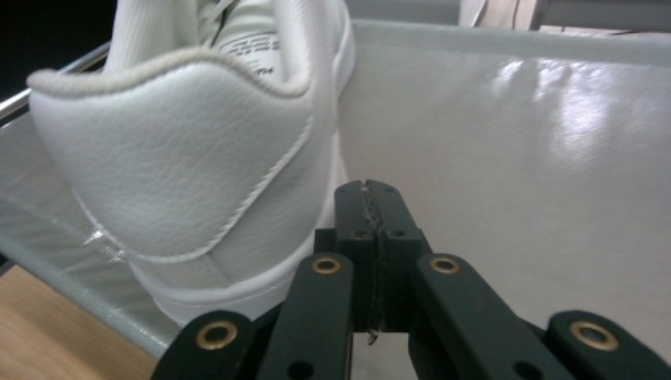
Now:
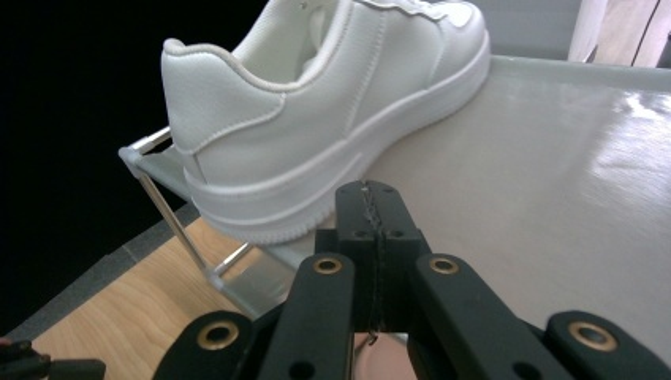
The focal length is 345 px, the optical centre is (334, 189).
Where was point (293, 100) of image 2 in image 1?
moved
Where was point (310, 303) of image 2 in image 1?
on the gripper
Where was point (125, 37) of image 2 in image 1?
out of view
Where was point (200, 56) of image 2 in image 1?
moved
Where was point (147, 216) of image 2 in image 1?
hidden
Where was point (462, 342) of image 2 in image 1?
on the gripper
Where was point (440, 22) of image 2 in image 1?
out of view
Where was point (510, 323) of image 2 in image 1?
on the gripper
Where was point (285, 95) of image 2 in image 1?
moved
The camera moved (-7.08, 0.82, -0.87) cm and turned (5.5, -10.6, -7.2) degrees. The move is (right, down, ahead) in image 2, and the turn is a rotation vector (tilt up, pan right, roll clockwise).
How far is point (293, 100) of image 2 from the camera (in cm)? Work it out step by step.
In image 1: it moved, so can't triangulate
Depth ~ 14.7 cm
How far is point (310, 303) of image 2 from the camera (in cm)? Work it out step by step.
In image 1: it moves with the camera, so can't triangulate
Depth ~ 6.1 cm
